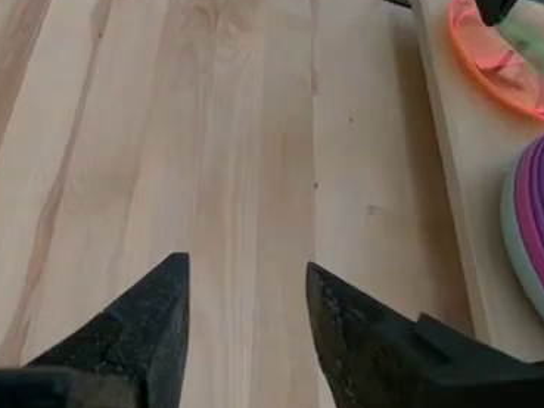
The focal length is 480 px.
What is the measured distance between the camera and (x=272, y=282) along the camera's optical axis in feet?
1.105

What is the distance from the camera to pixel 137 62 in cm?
36.4

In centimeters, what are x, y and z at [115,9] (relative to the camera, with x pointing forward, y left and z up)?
(37.7, 13.0, 16.2)

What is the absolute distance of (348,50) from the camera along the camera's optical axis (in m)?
0.470

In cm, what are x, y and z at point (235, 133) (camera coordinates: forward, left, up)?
(37.6, 3.0, 5.6)

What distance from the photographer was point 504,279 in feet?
1.186

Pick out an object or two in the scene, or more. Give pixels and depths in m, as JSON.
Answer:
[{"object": "orange plates", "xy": [501, 68], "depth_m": 0.466}]

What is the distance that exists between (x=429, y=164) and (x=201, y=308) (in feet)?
0.832

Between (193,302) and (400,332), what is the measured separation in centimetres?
24.8

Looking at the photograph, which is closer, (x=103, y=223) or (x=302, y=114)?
(x=103, y=223)

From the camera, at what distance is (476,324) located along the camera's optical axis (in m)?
0.348

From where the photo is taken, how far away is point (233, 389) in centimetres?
29.6

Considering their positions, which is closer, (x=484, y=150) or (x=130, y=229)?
(x=130, y=229)

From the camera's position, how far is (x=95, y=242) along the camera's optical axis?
29.4 centimetres

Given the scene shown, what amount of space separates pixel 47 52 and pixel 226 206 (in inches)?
7.02

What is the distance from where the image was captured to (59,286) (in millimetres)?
274

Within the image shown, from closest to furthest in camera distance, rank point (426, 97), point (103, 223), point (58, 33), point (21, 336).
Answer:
point (21, 336) → point (103, 223) → point (58, 33) → point (426, 97)

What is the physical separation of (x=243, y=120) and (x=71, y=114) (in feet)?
0.442
